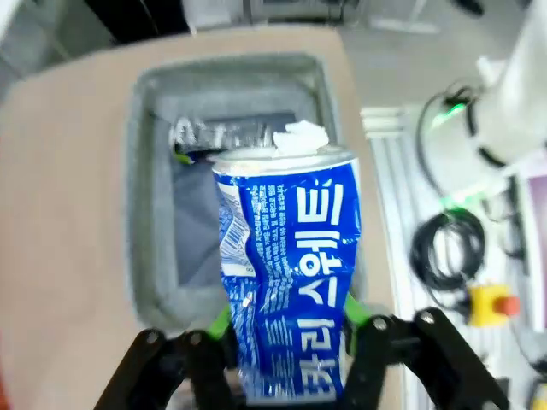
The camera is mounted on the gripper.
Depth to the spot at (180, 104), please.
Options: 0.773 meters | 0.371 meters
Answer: 0.371 meters
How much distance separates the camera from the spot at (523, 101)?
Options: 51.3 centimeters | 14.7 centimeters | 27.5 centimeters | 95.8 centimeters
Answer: 27.5 centimeters
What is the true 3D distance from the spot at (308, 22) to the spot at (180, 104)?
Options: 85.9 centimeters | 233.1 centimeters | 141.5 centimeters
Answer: 141.5 centimeters
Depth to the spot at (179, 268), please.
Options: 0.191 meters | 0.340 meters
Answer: 0.340 meters
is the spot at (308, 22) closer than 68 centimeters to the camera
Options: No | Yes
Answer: No
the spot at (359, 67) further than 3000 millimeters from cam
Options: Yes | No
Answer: No
